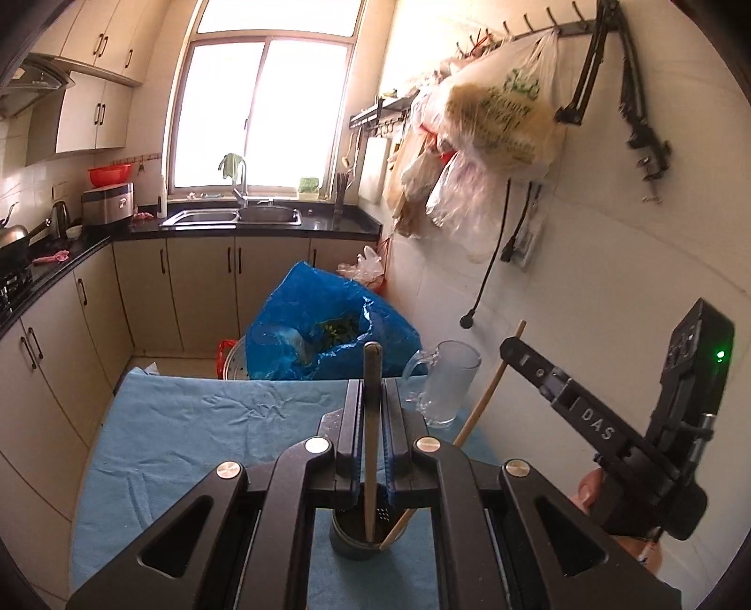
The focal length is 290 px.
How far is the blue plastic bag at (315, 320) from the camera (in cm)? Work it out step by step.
True size: about 40.6 cm
Opposite edges: (254, 321), (404, 319)
Size in the image = sqrt((404 - 254)^2 + (321 - 319)^2) = 150 px
Distance = focal length * true size / size in the image = 290 * 40.6 / 150 = 78.5 cm
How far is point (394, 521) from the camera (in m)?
0.261
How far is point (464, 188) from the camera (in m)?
0.585
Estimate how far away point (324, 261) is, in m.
1.384
